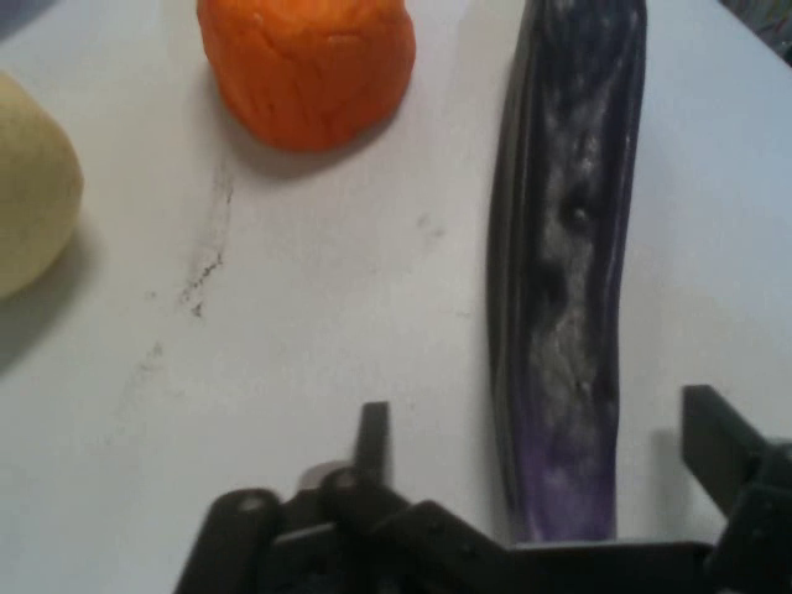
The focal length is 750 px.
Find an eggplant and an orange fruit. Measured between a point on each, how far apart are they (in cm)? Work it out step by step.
Eggplant: pixel (563, 272), depth ≈ 19.7 cm
Orange fruit: pixel (307, 62), depth ≈ 20.6 cm
Gap in the image plane ≈ 9.0 cm
Depth gap = 20.6 - 19.7 = 0.9 cm
Total distance = √(gap in the image plane² + depth gap²) = √(9.0² + 0.9²) = 9.0 cm
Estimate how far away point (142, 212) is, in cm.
22.8
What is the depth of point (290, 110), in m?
0.22
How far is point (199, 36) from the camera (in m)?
0.25
